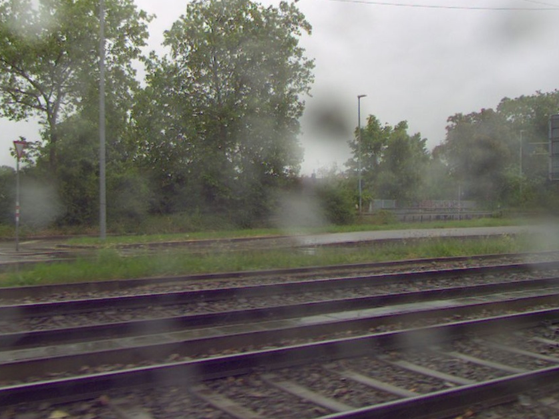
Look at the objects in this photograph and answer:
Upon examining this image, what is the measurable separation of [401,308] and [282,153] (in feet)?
92.9

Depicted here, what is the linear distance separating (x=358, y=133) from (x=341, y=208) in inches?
480

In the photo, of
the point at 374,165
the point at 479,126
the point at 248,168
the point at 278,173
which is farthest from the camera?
the point at 479,126

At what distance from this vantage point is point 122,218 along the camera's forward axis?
3130 centimetres

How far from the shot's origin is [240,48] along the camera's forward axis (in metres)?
42.1

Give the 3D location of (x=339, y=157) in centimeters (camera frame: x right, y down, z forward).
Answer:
(459, -401, 5342)

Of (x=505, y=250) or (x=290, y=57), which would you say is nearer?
(x=505, y=250)

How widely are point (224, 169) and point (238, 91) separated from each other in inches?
174

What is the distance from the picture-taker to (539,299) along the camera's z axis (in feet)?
30.1

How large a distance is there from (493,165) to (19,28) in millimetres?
50388

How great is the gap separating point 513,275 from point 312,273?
308cm

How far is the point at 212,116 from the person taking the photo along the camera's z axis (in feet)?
120

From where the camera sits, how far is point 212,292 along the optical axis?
8.96 meters

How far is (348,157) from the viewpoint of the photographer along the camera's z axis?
5304 centimetres

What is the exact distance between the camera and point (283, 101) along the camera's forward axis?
3748 centimetres

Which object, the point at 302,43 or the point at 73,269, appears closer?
the point at 73,269

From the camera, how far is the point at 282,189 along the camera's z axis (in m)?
39.9

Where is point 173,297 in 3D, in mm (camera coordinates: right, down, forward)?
(-1404, 1113, 8632)

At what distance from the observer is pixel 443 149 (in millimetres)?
65475

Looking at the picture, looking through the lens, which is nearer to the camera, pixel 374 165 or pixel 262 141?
pixel 262 141

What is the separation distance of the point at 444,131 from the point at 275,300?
63564 mm

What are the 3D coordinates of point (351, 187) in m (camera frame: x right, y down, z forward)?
(4.93, -1.51, 47.66)

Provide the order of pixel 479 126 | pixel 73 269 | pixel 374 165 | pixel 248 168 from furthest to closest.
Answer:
pixel 479 126, pixel 374 165, pixel 248 168, pixel 73 269
